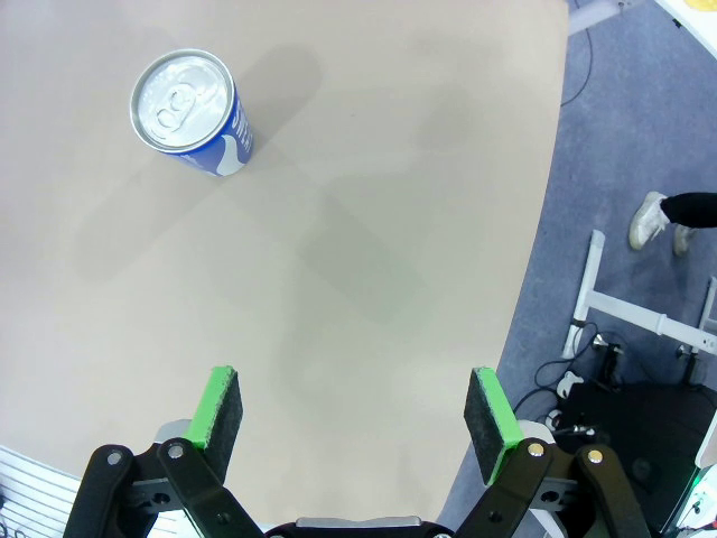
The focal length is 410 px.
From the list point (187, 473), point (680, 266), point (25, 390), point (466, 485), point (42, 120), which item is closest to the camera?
point (187, 473)

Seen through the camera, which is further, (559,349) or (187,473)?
(559,349)

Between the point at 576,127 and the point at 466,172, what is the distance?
4.350ft

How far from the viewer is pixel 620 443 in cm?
110.2

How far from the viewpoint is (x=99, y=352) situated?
30.3cm

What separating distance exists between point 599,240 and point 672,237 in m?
0.572

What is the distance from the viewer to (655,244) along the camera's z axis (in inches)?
58.92

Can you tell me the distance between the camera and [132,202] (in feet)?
0.955

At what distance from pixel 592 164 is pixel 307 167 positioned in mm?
1466

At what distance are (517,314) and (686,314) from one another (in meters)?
1.146

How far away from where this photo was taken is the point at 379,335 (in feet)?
1.145

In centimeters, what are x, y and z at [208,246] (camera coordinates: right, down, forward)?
(-12.3, -2.6, 30.9)

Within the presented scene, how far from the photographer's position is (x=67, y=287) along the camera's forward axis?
0.290 metres

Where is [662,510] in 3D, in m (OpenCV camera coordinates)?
(0.930, 0.715, 0.829)

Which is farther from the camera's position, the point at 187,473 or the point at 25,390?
the point at 25,390

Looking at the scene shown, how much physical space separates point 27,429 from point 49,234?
214 millimetres

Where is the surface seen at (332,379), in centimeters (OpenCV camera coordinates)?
(-2.5, 8.9, 34.8)

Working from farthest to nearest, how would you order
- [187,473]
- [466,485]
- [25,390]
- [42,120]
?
[466,485] → [25,390] → [42,120] → [187,473]

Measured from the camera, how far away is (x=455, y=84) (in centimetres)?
32.6

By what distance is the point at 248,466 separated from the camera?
34.7cm

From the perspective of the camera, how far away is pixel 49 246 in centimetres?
28.1

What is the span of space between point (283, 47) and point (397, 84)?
101mm

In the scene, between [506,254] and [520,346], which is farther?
[520,346]
